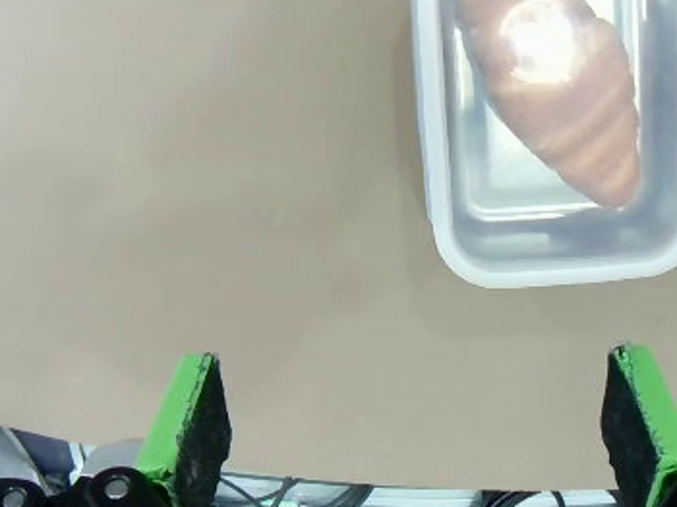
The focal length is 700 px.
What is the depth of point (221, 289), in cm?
40.1
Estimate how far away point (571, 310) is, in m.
0.395
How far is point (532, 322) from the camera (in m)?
0.398
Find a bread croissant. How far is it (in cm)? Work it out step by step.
Position in the image: (550, 59)
Edges: (505, 121), (605, 21)
Apparent span = sqrt((605 - 505)**2 + (121 - 21)**2) = 141 px
Real span ~ 6.8 cm
Depth = focal length * real span / apparent span = 700 * 6.8 / 141 = 33.8 cm
